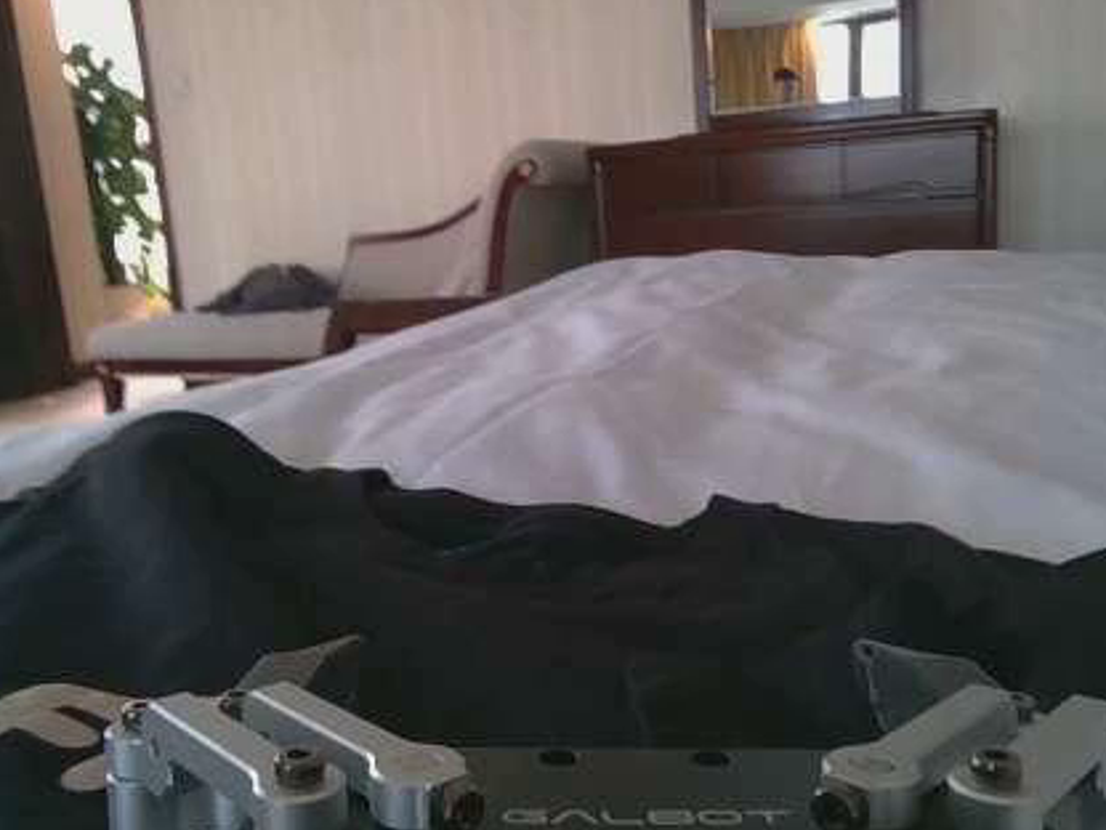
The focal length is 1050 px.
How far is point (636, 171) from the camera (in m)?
3.168
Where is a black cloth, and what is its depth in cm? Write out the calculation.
Location: (267, 285)
Endpoints: (223, 291), (332, 284)
Apparent size = sqrt((332 - 223)^2 + (291 - 284)^2) = 109 px
Actual size ≈ 43.1 cm
Depth = focal length * actual size / apparent size = 1050 * 43.1 / 109 = 415.2 cm
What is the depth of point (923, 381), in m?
0.589
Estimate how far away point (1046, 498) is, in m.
0.411
